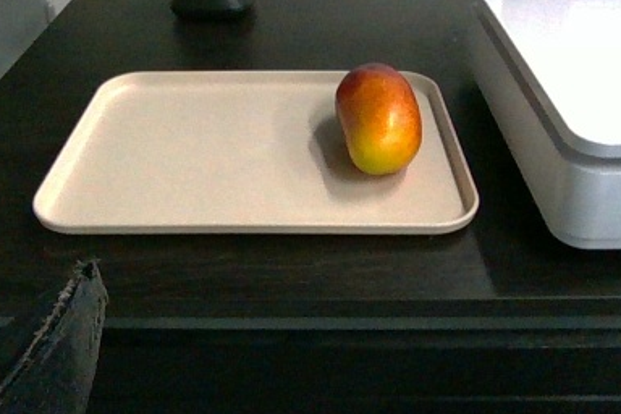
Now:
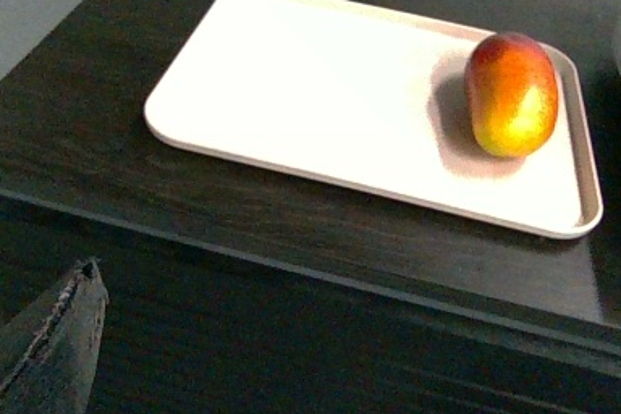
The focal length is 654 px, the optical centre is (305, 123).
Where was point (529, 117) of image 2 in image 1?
[394, 131]
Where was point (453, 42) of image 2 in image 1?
[325, 87]
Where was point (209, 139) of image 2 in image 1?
[102, 220]
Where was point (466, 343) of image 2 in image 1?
[385, 353]
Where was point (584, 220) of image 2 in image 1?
[465, 210]
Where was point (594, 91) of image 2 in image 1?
[458, 103]
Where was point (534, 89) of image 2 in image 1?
[394, 106]
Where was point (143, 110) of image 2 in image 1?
[32, 207]
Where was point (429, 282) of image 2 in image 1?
[332, 300]
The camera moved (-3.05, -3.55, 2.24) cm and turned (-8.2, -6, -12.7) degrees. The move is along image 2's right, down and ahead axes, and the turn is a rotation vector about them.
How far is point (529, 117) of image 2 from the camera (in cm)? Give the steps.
In image 1: (394, 131)
Lens distortion: small
Without the rotation = (394, 131) rotated by (8.2, 6, 12.7) degrees = (472, 65)
Parallax in x = 472 - 529 = -57 px
Pixels from centre = 472 - 305 = 167 px
Depth = (focal length * move right - pixels from centre * move ahead) / parallax = (654 * (-3.05) - 167 * 2.24) / (-57) = (-1994.7 - 374.08) / (-57) = -2368.78 / (-57) = 41.6 cm
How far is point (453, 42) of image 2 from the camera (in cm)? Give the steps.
In image 1: (325, 87)
Lens distortion: small
Without the rotation = (325, 87) rotated by (8.2, 6, 12.7) degrees = (413, 5)
Parallax in x = 413 - 453 = -40 px
Pixels from centre = 413 - 305 = 108 px
Depth = (focal length * move right - pixels from centre * move ahead) / parallax = (654 * (-3.05) - 108 * 2.24) / (-40) = (-1994.7 - 241.92) / (-40) = -2236.62 / (-40) = 55.9 cm
